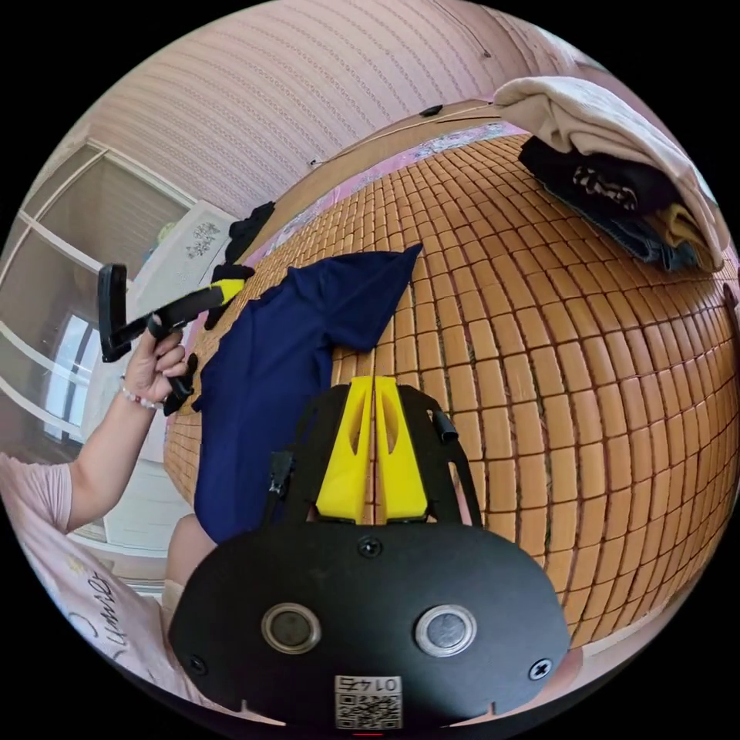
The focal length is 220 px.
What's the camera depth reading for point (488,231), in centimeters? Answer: 20.1 cm
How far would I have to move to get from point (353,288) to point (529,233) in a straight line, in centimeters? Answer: 23.8 cm
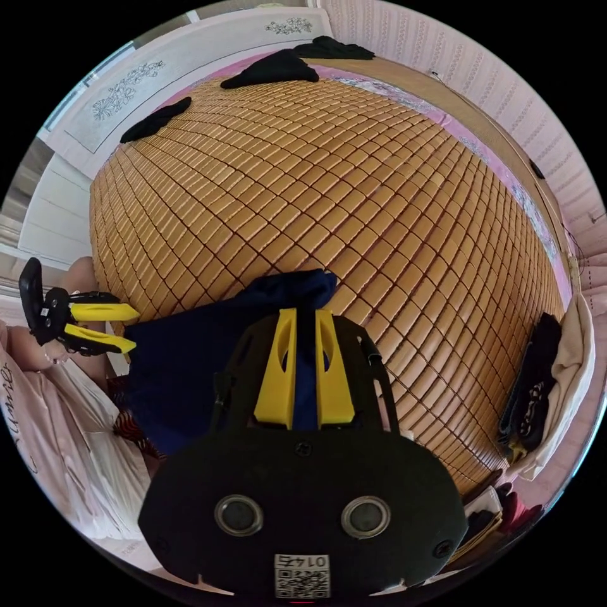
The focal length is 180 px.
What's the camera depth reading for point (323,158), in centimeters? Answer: 21.0 cm
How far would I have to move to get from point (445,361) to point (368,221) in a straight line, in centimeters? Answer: 19.9 cm
